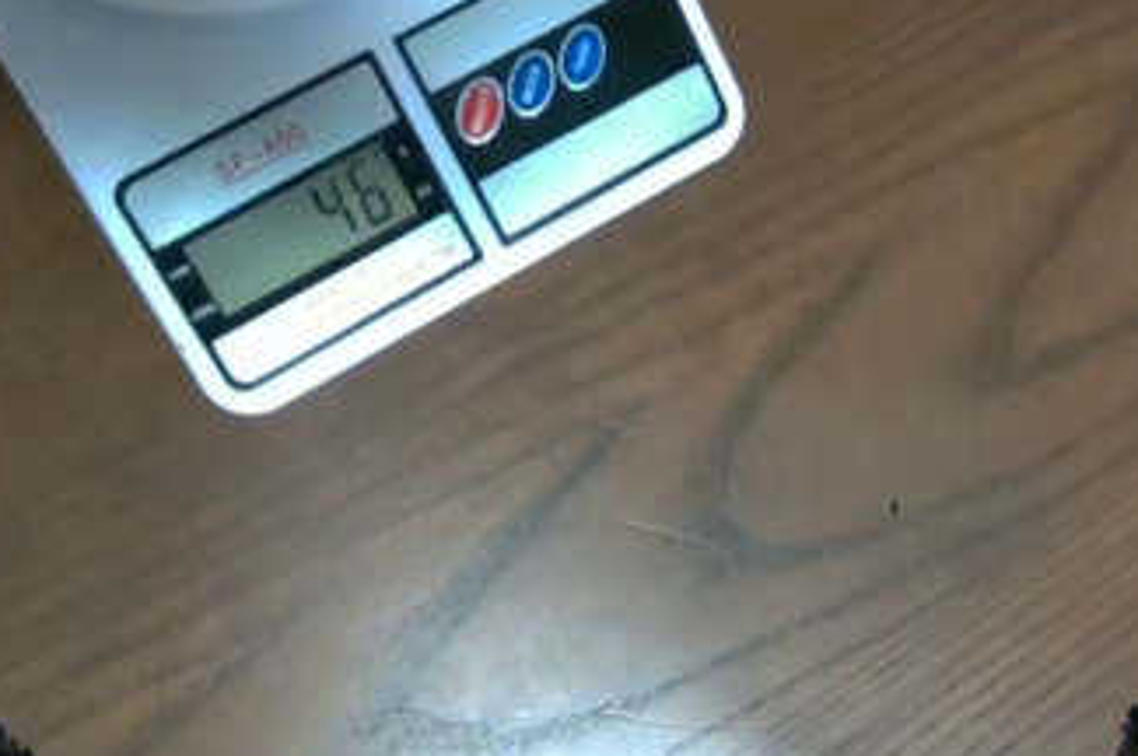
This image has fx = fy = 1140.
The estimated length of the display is 0.052 m.
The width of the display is 0.019 m.
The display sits 0.271 m from the camera.
